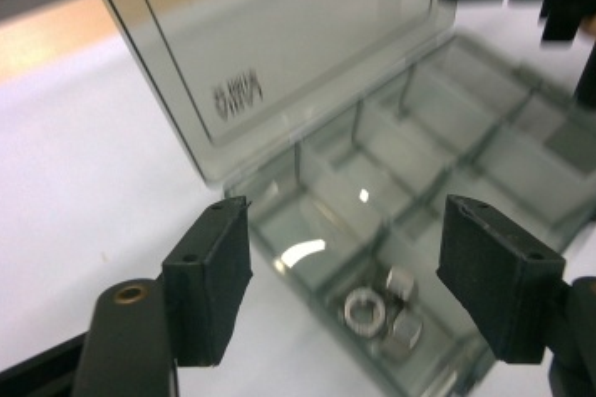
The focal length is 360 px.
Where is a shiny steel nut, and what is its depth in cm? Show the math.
Pixel: (400, 278)
Opposite edges: (401, 268), (401, 299)
Apparent span = 299 - 268 = 31 px
True span: about 1.5 cm
Depth = focal length * true span / apparent span = 360 * 1.5 / 31 = 17.4 cm
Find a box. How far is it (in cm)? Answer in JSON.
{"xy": [349, 111], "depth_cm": 21.0}
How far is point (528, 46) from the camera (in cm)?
30.8
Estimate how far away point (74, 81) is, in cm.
25.8
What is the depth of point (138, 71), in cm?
26.6
